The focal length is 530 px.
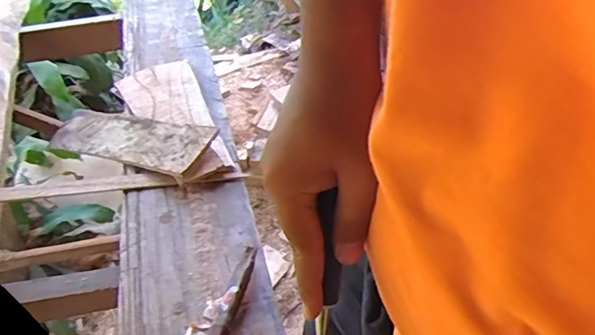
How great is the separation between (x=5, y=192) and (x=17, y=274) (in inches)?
38.16

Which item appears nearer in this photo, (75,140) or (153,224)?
(153,224)

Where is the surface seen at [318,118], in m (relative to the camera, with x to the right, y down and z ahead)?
(0.011, -0.027, 0.288)

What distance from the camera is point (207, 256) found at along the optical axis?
585mm

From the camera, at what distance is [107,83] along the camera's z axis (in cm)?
222.9

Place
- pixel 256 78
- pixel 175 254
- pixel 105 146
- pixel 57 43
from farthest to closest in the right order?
pixel 256 78, pixel 57 43, pixel 105 146, pixel 175 254

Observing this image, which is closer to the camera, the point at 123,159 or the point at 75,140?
the point at 123,159

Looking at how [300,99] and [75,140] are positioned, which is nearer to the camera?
[300,99]

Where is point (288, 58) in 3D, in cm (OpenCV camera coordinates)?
(-4.0, -47.5, 233.4)

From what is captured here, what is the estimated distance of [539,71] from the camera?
0.183m

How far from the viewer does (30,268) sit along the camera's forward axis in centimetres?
152.9

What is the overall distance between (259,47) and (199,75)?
5.934 feet

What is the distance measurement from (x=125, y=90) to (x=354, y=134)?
67.4cm

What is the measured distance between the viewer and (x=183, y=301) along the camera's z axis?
21.28 inches

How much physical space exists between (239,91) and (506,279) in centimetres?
203.8

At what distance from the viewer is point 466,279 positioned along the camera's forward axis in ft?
0.725

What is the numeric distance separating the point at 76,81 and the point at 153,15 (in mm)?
961

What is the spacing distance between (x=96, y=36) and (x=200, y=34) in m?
0.350

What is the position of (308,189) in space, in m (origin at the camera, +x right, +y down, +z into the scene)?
(0.006, 0.013, 0.301)

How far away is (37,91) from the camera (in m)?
1.991

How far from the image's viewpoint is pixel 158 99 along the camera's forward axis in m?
0.825

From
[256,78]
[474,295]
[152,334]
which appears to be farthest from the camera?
[256,78]

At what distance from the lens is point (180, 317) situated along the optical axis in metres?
0.525
